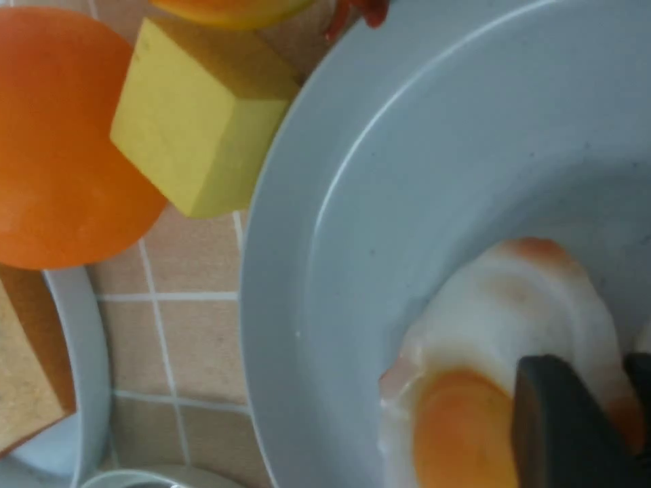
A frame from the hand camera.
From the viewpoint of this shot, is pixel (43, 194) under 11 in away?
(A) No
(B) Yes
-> (B) Yes
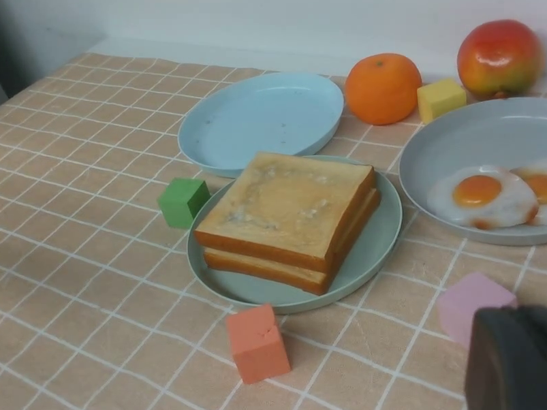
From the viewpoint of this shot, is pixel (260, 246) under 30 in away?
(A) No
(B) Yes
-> (B) Yes
